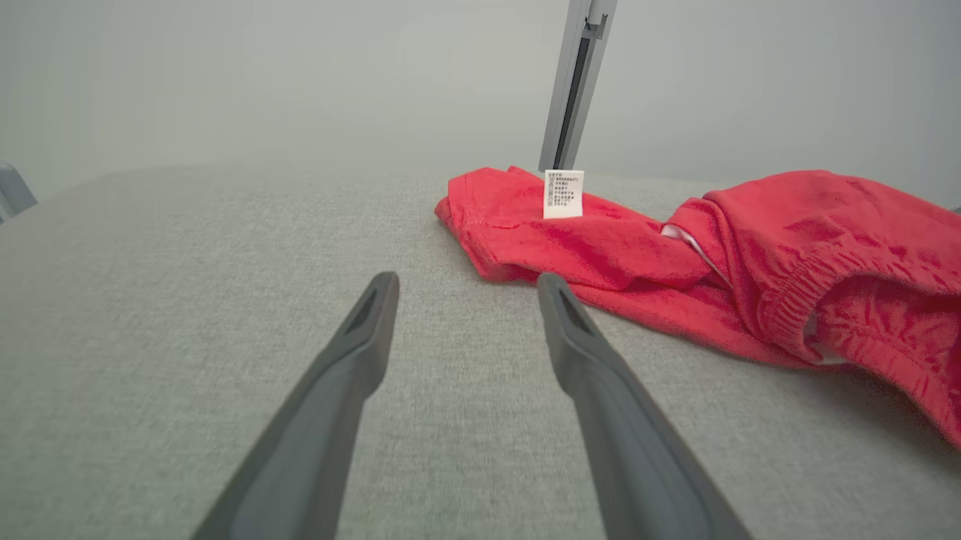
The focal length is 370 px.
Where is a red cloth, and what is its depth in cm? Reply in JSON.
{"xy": [832, 250], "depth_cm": 16.3}
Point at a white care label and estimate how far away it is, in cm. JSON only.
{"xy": [561, 181], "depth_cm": 22.9}
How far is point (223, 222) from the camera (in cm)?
26.8
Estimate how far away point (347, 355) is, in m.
0.076
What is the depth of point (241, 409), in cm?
15.4
